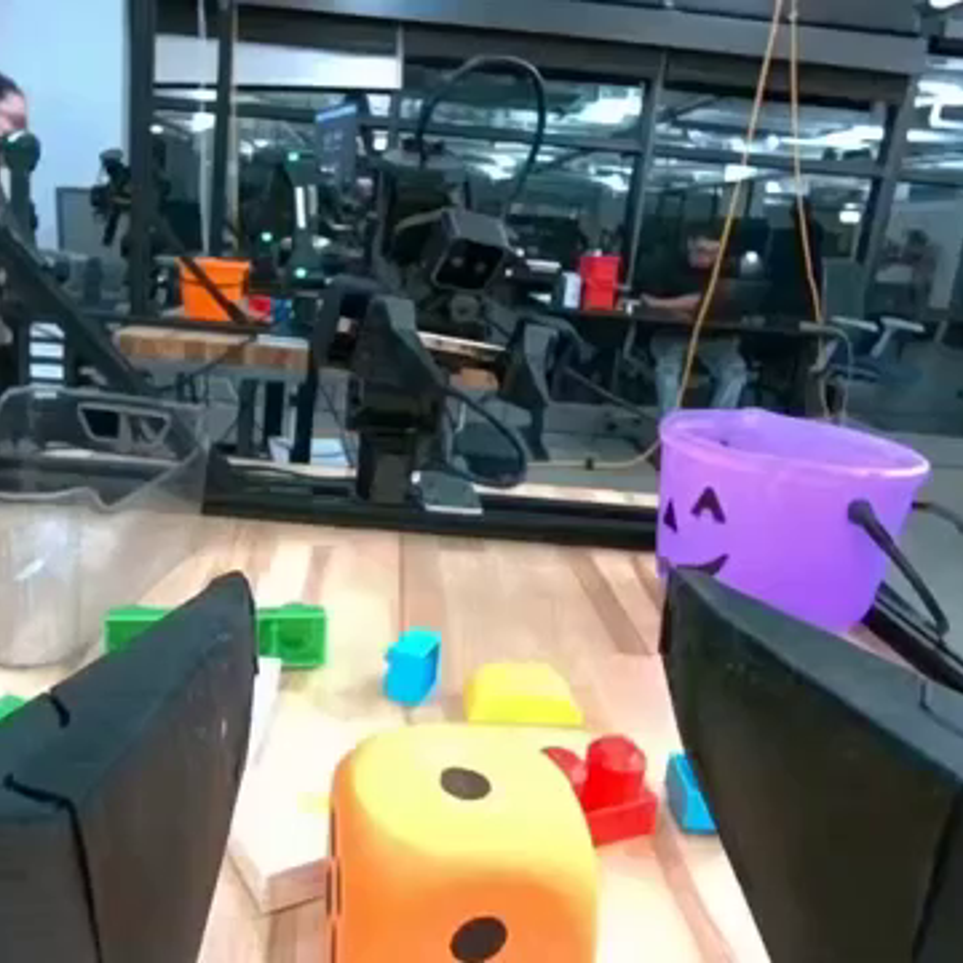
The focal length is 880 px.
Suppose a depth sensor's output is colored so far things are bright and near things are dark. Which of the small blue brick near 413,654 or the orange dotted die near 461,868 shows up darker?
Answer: the orange dotted die
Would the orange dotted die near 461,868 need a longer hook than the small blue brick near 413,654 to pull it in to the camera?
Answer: no
